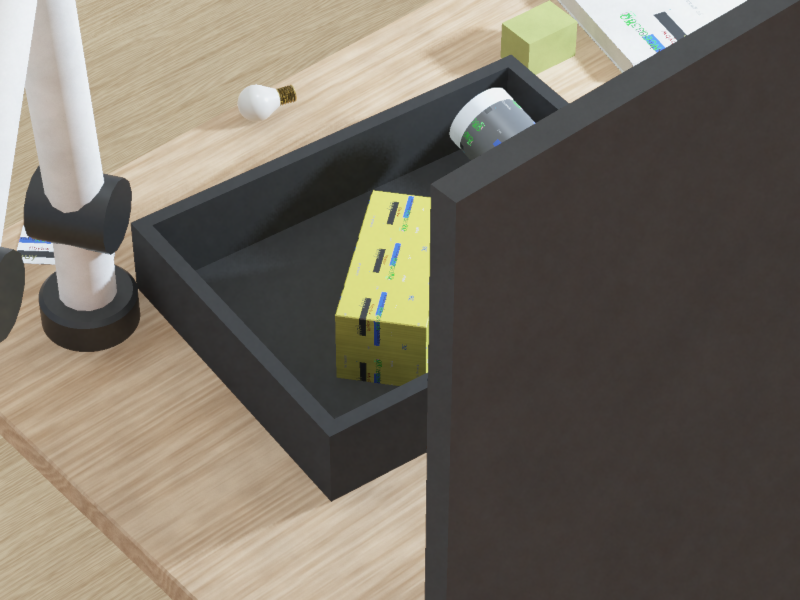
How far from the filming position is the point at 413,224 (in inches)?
80.30

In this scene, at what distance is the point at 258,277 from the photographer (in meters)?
2.098

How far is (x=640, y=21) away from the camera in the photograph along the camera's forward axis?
7.639 ft

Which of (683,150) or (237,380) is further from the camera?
(237,380)

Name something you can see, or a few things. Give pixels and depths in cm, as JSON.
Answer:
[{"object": "block", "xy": [540, 37], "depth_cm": 228.2}, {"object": "box", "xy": [387, 294], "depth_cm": 197.8}]

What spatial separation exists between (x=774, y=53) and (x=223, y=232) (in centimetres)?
78.5

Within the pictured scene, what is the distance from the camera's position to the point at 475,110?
209.7 centimetres

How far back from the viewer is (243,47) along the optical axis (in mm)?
3317

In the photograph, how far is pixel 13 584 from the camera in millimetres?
2633

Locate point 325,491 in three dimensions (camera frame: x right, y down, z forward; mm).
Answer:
(-59, 151, 1917)

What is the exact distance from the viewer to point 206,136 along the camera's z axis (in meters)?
2.240

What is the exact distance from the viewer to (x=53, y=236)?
1.961 metres

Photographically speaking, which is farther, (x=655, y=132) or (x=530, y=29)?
(x=530, y=29)

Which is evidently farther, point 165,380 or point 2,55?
point 165,380

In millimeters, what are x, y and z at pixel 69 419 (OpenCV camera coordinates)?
(-269, 97, 1980)

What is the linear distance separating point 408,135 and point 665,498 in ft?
2.075

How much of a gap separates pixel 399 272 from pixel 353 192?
0.627 ft

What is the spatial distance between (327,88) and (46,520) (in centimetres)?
68.5
